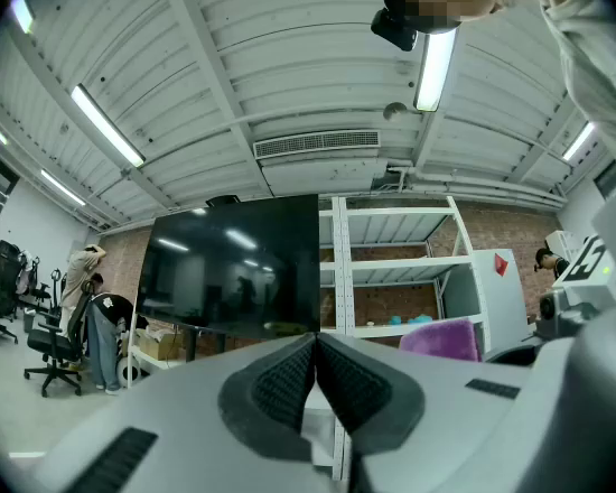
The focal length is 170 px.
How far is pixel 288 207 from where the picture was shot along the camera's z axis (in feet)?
2.817

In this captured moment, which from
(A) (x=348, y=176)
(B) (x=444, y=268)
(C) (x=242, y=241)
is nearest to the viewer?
(C) (x=242, y=241)

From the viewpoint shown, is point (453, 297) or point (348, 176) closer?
point (453, 297)

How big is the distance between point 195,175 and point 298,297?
253.5 cm

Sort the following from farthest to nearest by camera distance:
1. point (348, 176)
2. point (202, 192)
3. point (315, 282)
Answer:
point (202, 192)
point (348, 176)
point (315, 282)

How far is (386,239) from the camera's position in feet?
5.402

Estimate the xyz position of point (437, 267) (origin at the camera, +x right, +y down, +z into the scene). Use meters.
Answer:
(1.038, 0.162, 1.149)

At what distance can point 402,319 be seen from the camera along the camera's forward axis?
1.425 metres

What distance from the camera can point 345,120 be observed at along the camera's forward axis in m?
1.483

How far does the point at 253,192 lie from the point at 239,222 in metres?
1.854

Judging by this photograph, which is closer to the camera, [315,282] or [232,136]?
[315,282]

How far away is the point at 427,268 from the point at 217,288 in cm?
147.3

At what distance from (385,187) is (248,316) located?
6.631 feet

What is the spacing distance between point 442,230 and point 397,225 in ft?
2.929

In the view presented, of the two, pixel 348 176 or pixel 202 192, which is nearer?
pixel 348 176

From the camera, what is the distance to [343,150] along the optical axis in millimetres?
1546

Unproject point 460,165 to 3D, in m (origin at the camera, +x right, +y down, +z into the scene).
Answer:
(2.073, -1.131, 1.694)

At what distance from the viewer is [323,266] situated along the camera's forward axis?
1101 mm

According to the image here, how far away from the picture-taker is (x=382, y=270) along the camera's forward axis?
48.76 inches

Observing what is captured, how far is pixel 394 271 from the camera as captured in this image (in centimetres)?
126.5

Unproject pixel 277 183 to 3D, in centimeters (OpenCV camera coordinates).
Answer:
(-36.4, -74.8, 191.6)

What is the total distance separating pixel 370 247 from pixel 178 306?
1754mm

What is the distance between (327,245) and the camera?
5.584 feet
